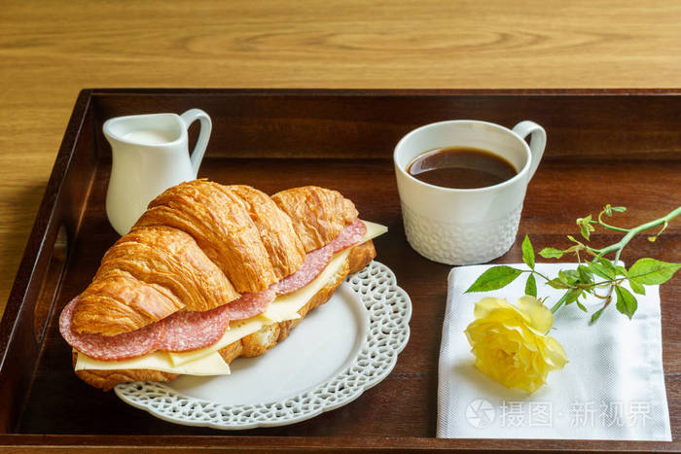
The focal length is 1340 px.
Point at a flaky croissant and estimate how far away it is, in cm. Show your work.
Location: (206, 253)
Endpoints: (75, 308), (343, 197)
Apparent size = sqrt((343 - 75)^2 + (308 - 197)^2) = 290 px
True size ≈ 15.2 cm
Distance from the camera = focal length * true size / apparent size = 1340 * 15.2 / 290 = 70.2 cm
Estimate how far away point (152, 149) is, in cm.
75.3
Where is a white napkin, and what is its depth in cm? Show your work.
Location: (569, 394)
Endpoints: (441, 366), (663, 378)
Apparent size = sqrt((663 - 441)^2 + (378 - 366)^2) = 222 px
True size ≈ 11.1 cm
Distance from the camera = focal length * true size / apparent size = 1340 * 11.1 / 222 = 67.0 cm
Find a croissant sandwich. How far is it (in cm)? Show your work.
Location: (211, 279)
Endpoints: (71, 343), (357, 215)
Apparent size = sqrt((357 - 71)^2 + (343 - 215)^2) = 313 px
True size ≈ 16.4 cm
Distance from the camera = focal length * true size / apparent size = 1340 * 16.4 / 313 = 70.2 cm
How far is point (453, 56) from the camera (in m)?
1.000
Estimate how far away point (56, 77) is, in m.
1.001
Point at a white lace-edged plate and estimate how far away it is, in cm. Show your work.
Location: (296, 364)
Endpoints: (156, 416), (410, 314)
Apparent size = sqrt((410 - 156)^2 + (416 - 314)^2) = 274 px
True size ≈ 14.1 cm
Distance from the camera = focal length * true size / apparent size = 1340 * 14.1 / 274 = 69.0 cm
